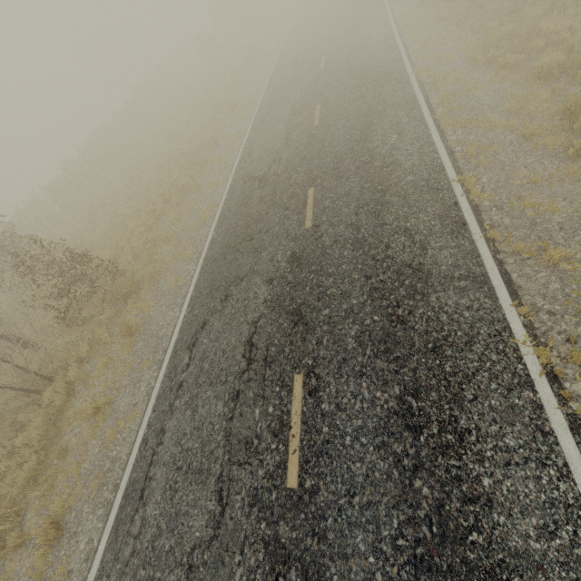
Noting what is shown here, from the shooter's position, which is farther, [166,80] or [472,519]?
[166,80]

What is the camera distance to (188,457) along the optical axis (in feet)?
17.7

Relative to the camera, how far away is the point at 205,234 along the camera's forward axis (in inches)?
403

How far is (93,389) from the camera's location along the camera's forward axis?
7891 mm

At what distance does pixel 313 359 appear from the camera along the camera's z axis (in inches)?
217

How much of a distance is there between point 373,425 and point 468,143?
24.7ft

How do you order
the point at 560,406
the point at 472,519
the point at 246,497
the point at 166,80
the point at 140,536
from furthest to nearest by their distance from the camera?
1. the point at 166,80
2. the point at 140,536
3. the point at 246,497
4. the point at 560,406
5. the point at 472,519

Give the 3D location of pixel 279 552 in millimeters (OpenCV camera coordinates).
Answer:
(-157, 3624, 4020)

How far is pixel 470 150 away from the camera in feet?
23.8

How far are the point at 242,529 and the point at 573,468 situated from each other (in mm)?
4441

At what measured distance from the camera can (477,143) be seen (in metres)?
7.50

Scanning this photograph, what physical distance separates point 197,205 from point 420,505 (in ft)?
38.3

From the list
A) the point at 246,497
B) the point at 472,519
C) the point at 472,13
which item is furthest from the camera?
the point at 472,13

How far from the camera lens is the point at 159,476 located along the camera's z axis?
5.45 m

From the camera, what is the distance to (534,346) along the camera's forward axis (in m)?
4.39

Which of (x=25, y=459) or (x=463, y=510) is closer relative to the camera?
(x=463, y=510)

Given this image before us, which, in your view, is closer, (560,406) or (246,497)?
(560,406)

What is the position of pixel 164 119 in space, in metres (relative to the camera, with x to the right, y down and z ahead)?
(-9.80, -13.34, 22.64)

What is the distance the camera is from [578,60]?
7.34m

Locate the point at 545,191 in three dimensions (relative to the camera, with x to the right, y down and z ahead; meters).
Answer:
(5.26, -2.05, 6.00)

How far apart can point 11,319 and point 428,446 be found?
10135 millimetres

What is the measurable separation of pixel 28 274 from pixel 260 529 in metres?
9.96

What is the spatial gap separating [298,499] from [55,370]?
8787mm
